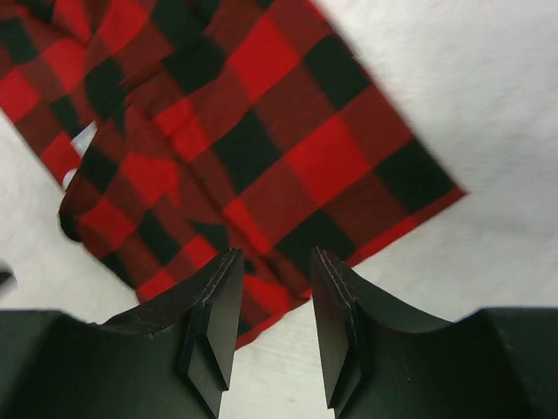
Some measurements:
Quick one: fingertip distance to the cloth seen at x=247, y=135 (metres)? Roughly is fine. -> 0.11
